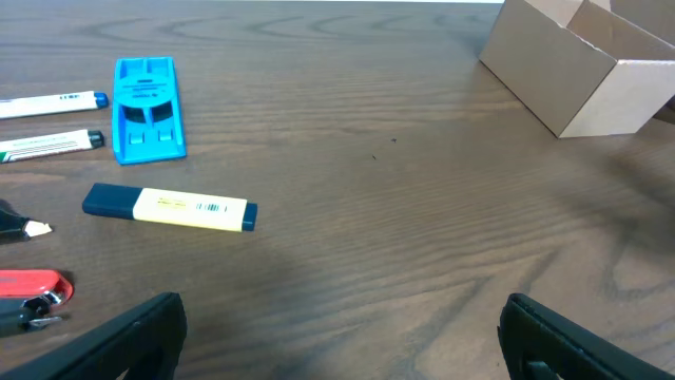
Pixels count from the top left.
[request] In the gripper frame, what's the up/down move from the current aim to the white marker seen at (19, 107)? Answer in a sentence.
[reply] That's 0.3 inches up, gripper frame.
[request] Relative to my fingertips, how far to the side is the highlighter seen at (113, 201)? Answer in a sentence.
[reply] It comes to 6.2 inches left.
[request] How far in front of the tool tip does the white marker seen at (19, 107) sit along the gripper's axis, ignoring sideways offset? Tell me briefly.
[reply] About 8.7 inches.
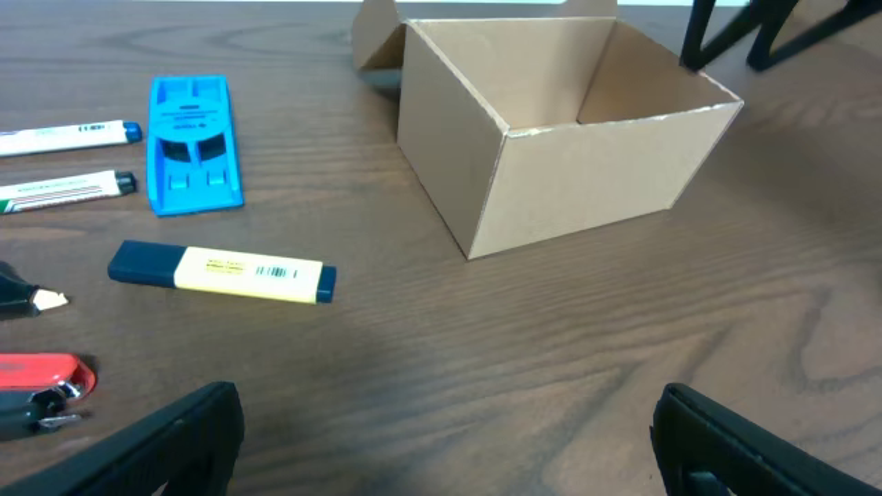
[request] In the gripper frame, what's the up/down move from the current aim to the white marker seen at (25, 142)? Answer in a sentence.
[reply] That's 0.3 inches up, gripper frame.
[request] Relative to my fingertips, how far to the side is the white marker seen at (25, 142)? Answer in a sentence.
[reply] It comes to 10.8 inches left.
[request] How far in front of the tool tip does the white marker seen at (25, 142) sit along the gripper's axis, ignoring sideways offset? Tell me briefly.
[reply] About 8.6 inches.
